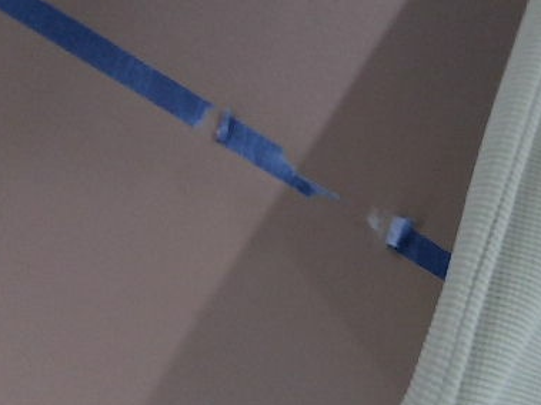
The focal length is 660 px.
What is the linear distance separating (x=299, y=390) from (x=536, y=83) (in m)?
0.133

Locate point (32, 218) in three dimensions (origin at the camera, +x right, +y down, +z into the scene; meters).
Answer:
(-0.079, 0.006, 0.228)

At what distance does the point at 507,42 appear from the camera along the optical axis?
23.9 cm

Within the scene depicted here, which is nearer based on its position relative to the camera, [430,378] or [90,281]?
[430,378]

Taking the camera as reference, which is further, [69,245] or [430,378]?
[69,245]

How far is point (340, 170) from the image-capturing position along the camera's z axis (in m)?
0.236

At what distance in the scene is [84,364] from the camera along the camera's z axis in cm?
23.2

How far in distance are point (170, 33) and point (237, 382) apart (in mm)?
124

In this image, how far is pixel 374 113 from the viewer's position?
9.30 inches

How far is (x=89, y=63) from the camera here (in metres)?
0.227

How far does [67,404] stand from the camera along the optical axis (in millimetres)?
233

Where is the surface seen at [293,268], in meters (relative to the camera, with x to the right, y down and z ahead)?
(0.008, 0.024, 0.237)

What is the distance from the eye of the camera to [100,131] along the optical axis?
229 millimetres

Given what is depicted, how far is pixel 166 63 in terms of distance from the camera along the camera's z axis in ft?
0.752

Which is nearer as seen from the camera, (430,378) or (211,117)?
(430,378)

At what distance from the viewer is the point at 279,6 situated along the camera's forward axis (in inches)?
9.11

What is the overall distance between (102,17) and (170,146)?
0.047 metres

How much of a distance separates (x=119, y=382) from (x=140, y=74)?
106 millimetres

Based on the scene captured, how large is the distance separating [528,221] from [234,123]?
4.06 inches

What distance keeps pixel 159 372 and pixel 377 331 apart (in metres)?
0.079

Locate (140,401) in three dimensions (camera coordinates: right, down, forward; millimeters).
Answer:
(-45, 70, 235)
